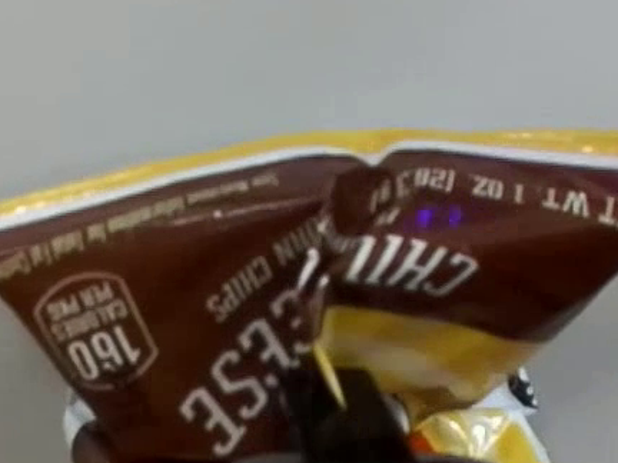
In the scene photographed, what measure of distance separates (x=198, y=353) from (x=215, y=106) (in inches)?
2.31

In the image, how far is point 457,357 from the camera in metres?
0.168

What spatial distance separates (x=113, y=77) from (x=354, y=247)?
6.7 centimetres

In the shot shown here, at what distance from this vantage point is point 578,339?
0.216 metres

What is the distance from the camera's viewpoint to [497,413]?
0.580ft

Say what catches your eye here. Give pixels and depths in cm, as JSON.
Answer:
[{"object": "packet", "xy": [143, 277], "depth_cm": 15.4}]

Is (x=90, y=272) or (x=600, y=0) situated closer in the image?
(x=90, y=272)

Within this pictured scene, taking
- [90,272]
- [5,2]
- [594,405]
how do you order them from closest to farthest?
[90,272], [5,2], [594,405]

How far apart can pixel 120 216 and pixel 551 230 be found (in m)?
0.062

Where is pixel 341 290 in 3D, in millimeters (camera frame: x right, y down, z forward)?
(4, 9, 157)

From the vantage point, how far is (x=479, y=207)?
0.157 m

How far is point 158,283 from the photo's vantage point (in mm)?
155

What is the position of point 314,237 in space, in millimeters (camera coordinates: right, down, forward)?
(0, 1, 154)

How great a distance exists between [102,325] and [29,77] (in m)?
0.061

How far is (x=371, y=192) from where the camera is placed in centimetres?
15.5

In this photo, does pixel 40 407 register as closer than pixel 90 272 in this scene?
No

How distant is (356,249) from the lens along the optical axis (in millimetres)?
155

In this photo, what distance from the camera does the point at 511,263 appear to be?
16.0cm
